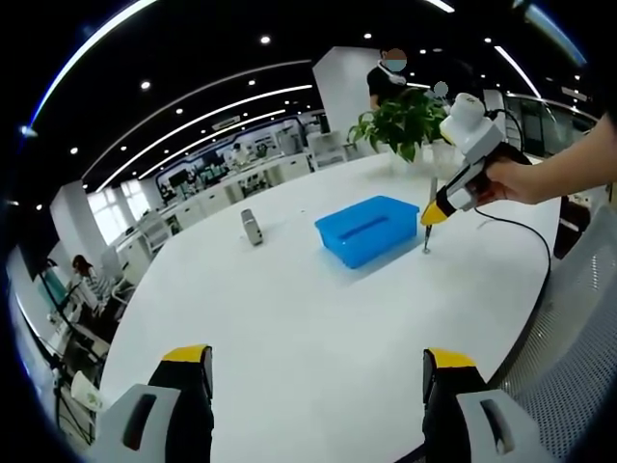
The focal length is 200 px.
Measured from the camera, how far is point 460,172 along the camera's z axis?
8.76 inches

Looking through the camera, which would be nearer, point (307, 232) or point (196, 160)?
point (307, 232)

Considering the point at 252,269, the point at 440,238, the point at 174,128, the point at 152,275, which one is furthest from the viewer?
the point at 174,128

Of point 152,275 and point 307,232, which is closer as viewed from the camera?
point 307,232

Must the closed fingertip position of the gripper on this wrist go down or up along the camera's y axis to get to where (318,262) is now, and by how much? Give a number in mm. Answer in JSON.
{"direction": "up", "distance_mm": 36}

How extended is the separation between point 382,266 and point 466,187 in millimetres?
175

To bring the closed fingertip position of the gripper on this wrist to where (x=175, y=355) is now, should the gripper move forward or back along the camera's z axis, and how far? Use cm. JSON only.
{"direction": "back", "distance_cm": 4.1}

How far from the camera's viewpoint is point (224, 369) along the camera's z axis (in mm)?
214

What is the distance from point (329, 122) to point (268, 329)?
3.961 meters

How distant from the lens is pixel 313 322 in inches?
10.04

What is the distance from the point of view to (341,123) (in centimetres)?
302.3

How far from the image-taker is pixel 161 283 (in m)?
0.481

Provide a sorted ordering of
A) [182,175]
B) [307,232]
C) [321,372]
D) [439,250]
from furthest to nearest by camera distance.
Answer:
[182,175] > [307,232] > [439,250] > [321,372]

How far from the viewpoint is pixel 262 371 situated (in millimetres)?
206

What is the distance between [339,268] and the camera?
13.20 inches

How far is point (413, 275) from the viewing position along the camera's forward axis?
0.275 metres

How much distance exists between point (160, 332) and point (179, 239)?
2.133ft

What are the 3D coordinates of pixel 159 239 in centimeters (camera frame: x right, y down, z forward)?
(-219.9, -14.6, 215.5)

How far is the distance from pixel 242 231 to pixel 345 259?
41.5 cm

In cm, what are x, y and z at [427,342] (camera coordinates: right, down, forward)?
(11.8, 10.1, 18.4)

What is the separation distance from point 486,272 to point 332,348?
0.810 ft

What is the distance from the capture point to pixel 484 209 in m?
0.358

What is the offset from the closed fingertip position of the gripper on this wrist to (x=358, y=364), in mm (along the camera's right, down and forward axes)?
(37, 63, 75)

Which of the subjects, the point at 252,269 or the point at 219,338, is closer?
the point at 219,338

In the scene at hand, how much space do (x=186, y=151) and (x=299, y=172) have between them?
4072 mm

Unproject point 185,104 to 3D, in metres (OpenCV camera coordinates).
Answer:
(-2.767, -3.002, 2.681)

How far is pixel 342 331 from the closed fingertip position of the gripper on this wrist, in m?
0.125
